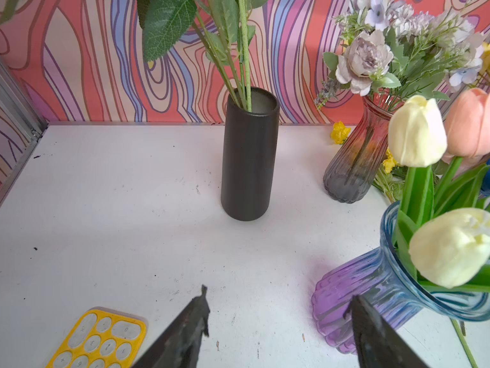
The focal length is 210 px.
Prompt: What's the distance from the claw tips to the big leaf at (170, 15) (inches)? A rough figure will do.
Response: 8in.

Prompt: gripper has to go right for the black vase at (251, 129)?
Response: No.

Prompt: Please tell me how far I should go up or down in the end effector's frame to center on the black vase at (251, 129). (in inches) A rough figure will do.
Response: 1in up.

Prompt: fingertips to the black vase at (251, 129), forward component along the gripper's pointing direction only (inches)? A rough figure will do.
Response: 8in.

